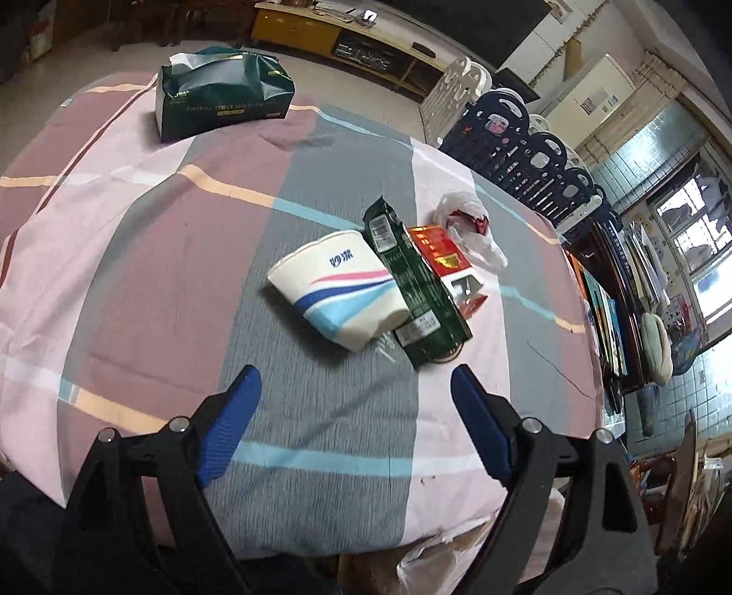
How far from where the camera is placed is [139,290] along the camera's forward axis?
0.160 meters

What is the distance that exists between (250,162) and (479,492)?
1.287ft

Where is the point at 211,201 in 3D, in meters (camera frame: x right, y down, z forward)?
(-0.126, -0.082, 0.215)

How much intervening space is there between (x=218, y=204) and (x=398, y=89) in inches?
86.79

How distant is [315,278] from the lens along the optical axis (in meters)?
0.192

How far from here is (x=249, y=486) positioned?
137mm

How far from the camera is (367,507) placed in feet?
0.525

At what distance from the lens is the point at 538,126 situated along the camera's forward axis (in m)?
1.636

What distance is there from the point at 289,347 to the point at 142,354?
0.348 feet

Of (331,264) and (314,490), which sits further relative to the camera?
(331,264)

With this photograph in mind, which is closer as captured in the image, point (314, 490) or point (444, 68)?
point (314, 490)

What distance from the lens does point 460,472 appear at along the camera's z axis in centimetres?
19.8

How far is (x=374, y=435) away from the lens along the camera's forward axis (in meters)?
0.188

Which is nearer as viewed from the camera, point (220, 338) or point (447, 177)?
point (220, 338)

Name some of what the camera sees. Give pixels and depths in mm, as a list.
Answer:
- striped tablecloth (151, 256): 173 mm
- white paper cup (339, 293): 191 mm
- dark green foil packet (414, 283): 219 mm

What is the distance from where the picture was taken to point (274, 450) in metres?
0.156

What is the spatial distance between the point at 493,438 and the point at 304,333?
0.155 metres

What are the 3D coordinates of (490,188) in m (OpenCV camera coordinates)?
(0.259, -0.201, 0.462)
